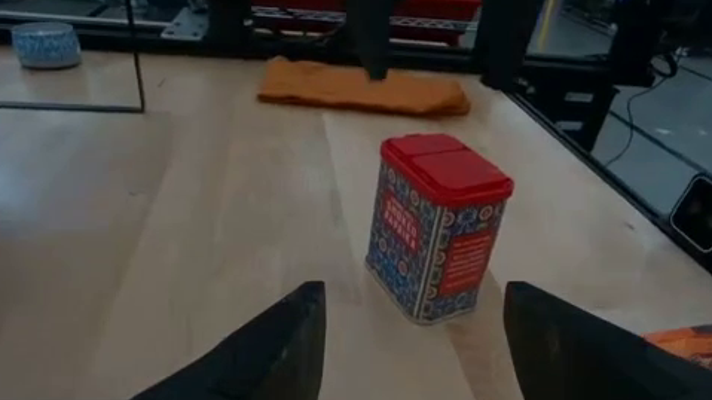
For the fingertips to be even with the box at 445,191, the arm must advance 0.11 metres.
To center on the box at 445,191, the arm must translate right.
